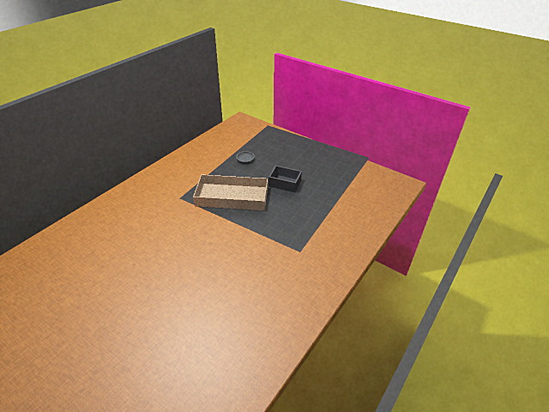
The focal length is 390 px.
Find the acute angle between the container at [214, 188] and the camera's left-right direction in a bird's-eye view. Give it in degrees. 5
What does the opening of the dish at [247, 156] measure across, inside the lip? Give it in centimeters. 5
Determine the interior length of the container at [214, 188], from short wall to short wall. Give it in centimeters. 20
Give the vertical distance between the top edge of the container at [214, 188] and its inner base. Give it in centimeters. 3
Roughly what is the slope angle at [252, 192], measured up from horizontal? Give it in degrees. 0
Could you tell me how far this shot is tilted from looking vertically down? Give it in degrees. 48
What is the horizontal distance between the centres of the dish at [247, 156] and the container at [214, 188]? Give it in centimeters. 19
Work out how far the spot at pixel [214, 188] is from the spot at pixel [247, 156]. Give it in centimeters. 19
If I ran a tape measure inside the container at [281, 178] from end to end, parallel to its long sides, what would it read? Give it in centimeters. 8
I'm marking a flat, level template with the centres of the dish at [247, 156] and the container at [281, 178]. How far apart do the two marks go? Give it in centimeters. 18
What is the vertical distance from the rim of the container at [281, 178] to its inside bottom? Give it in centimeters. 3
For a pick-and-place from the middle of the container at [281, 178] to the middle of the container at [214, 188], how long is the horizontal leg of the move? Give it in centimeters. 17
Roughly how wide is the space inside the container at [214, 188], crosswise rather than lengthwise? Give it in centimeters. 10
